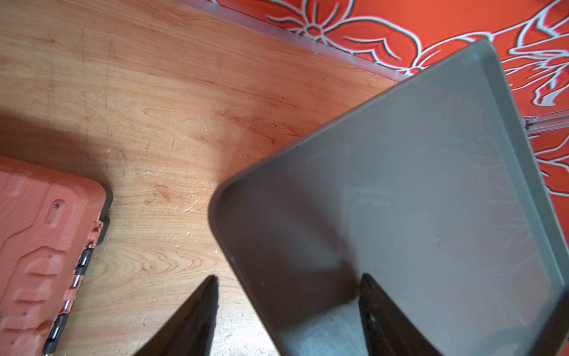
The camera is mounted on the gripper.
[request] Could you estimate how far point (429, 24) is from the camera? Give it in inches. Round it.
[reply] 12 inches
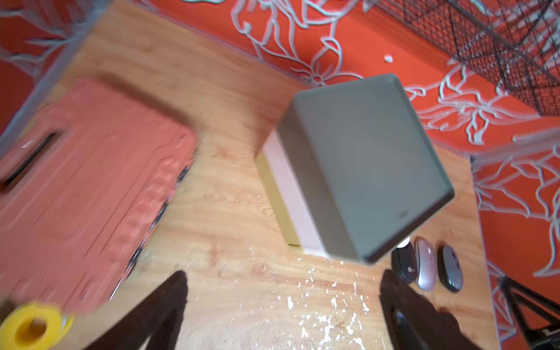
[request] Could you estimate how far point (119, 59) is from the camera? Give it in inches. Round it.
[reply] 15 inches
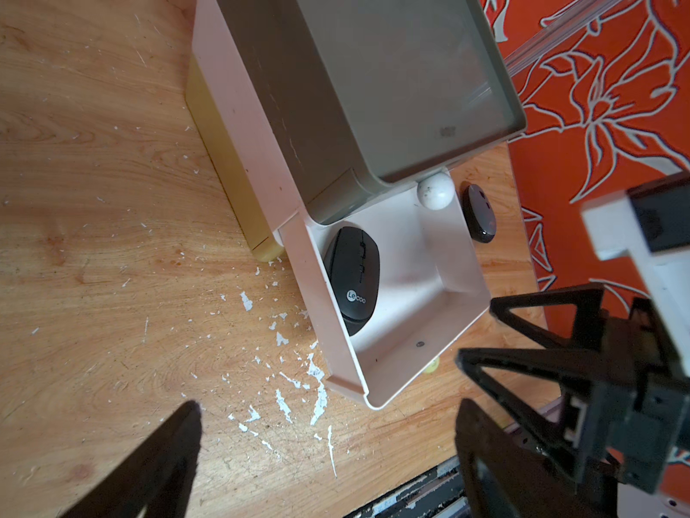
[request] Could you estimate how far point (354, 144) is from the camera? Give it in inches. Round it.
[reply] 6 inches
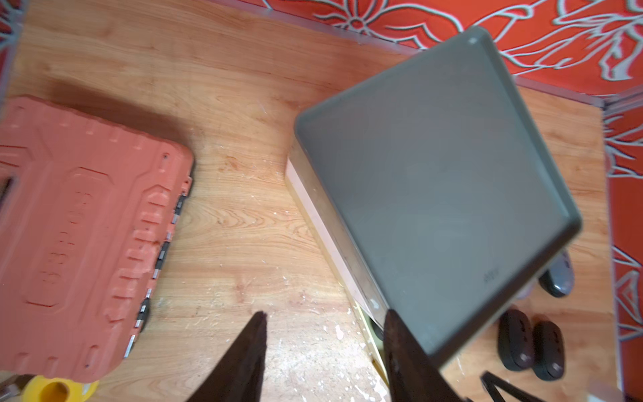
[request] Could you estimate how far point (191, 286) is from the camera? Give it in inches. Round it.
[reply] 13 inches
